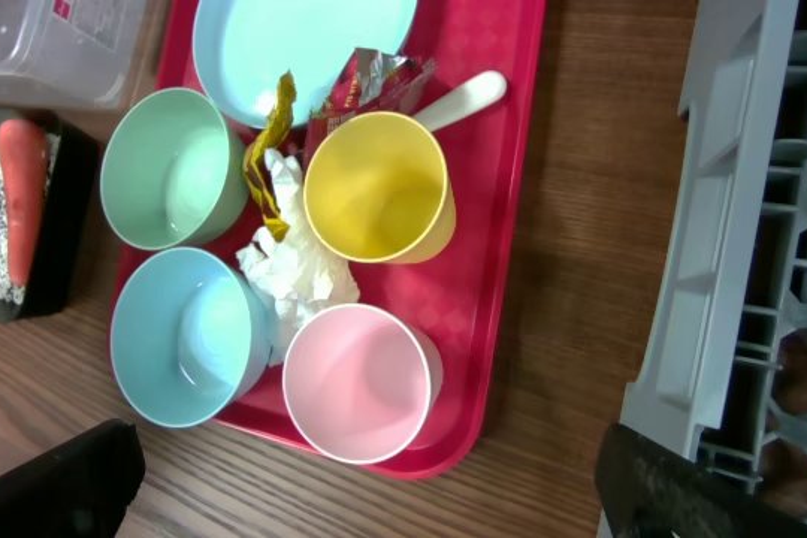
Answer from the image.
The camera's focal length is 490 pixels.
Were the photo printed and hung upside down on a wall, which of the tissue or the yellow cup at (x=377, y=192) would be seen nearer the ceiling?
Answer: the tissue
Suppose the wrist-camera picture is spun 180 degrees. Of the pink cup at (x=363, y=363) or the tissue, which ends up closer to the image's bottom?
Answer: the tissue
